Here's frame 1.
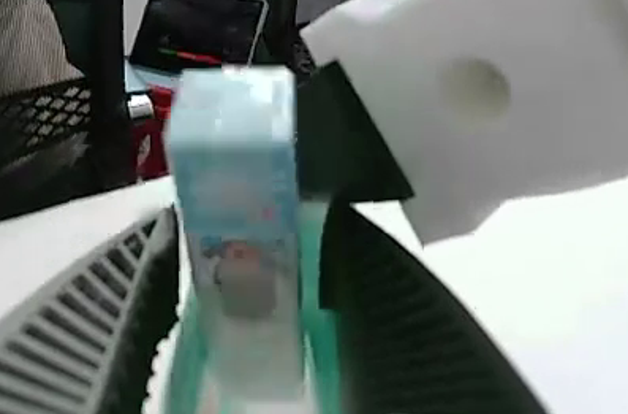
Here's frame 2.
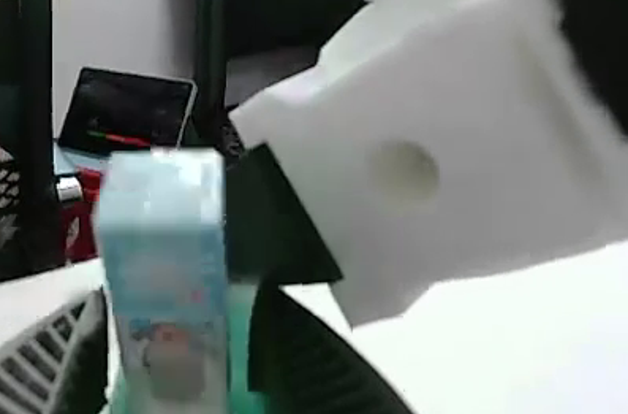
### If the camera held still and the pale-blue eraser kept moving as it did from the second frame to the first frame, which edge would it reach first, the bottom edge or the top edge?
the top edge

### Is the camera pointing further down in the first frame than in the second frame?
yes

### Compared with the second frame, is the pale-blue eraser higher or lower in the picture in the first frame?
higher

